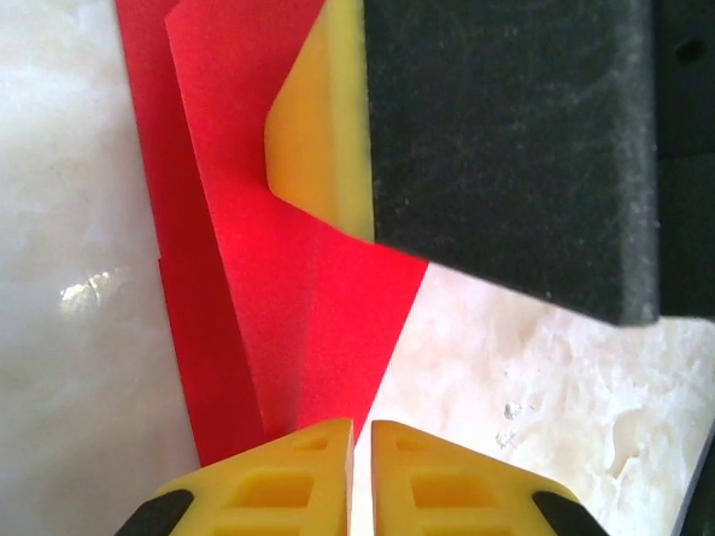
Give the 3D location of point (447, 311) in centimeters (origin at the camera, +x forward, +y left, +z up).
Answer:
(16.2, -3.1, -1.5)

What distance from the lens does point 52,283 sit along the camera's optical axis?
0.092 metres

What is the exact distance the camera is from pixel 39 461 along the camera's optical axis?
8.8 centimetres

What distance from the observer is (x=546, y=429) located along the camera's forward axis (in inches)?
7.59

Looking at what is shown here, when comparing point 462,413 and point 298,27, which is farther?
point 462,413

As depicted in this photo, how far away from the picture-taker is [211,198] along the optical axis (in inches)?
4.28

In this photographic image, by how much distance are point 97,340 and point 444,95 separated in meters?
0.084

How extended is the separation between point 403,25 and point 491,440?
15.4 cm

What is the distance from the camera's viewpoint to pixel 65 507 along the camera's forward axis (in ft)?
0.296

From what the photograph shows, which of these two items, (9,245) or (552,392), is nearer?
(9,245)

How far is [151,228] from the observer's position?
10.5cm

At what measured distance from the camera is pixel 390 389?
0.468ft

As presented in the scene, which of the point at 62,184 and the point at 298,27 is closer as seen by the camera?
the point at 62,184

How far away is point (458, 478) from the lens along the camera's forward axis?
7.1 centimetres

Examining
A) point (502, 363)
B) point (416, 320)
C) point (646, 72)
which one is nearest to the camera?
point (646, 72)

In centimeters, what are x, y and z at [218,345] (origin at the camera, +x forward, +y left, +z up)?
(10.7, 3.1, -1.7)

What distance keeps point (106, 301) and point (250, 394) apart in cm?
3.7

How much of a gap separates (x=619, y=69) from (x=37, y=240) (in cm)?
10.0

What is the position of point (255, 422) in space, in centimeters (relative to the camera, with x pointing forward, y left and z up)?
(10.9, 2.3, -3.5)

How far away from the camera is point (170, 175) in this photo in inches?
4.16

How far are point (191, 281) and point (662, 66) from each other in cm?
9.3

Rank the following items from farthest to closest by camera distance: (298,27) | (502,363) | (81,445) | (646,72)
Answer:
(502,363), (298,27), (81,445), (646,72)

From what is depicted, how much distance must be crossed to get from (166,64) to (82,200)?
36mm
